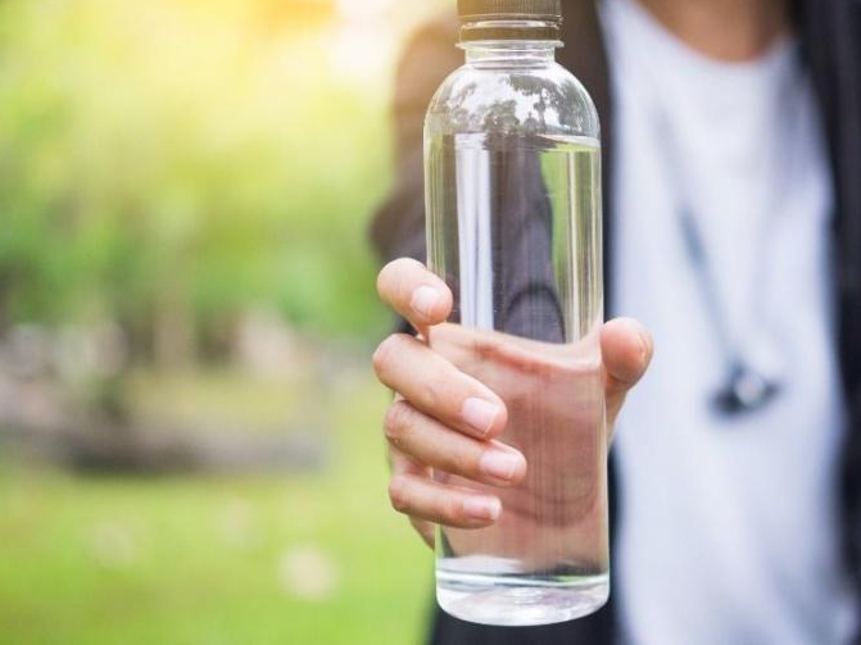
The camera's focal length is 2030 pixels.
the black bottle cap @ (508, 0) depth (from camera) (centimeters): 72.7
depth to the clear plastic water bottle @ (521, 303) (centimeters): 75.5
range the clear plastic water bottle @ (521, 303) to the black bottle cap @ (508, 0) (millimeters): 112
